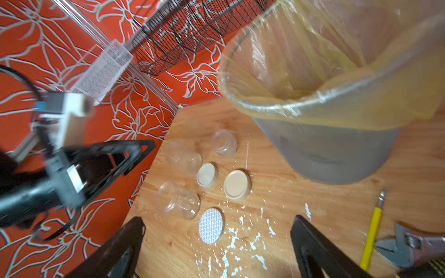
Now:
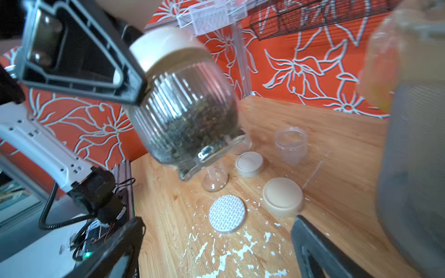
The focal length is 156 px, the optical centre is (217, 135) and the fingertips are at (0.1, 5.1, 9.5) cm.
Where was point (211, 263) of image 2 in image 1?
[219, 268]
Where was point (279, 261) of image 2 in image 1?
[254, 230]
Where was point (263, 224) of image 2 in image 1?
[236, 213]
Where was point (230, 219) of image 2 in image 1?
[215, 228]
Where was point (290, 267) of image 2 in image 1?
[260, 229]
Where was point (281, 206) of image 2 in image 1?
[239, 193]
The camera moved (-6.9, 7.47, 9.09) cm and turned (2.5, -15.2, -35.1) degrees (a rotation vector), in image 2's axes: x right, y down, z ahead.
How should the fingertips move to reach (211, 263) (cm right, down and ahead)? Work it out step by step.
Same point in image 1: (219, 268)
Lens distortion: small, but non-square pixels can throw off triangulation
Estimated depth ≈ 28.9 cm
Right of the camera ≈ -1.3 cm
Down from the camera ≈ 22.2 cm
From the fingertips = (right, down, depth) - fingertips = (-1.3, 22.2, 28.9) - (0.1, 5.1, 9.5) = (-1.4, 17.1, 19.4) cm
If I closed now, would that point be between the fingertips? no
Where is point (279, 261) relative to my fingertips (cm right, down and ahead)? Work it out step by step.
Same point in image 1: (254, 230)
Lens distortion: small, but non-square pixels can throw off triangulation
Estimated depth ≈ 26.2 cm
Right of the camera ≈ 10.3 cm
Down from the camera ≈ 19.8 cm
From the fingertips = (right, down, depth) - fingertips = (10.3, 19.8, 26.2) - (0.1, 5.1, 9.5) = (10.2, 14.7, 16.7) cm
If I closed now, would that point be between the fingertips? no
